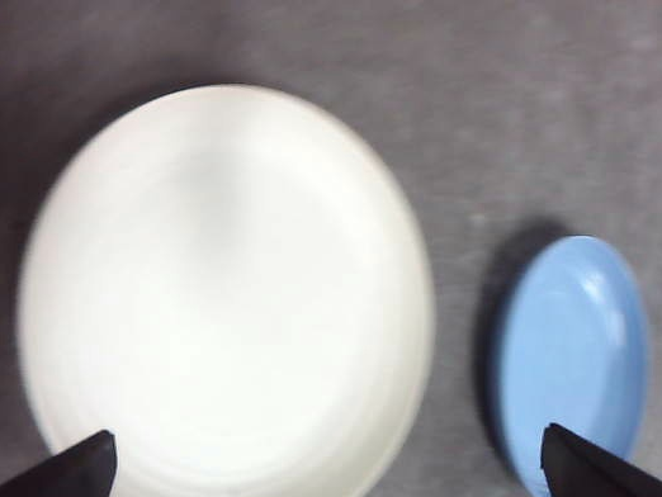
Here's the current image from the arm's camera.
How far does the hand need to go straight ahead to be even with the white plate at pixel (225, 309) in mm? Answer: Approximately 145 millimeters.
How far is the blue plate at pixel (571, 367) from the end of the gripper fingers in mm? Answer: Approximately 365 millimeters.
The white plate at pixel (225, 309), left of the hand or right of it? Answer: Left.
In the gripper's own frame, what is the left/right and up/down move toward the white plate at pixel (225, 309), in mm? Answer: 51 millimeters left and 25 millimeters down.
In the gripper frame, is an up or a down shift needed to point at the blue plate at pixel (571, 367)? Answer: Down.
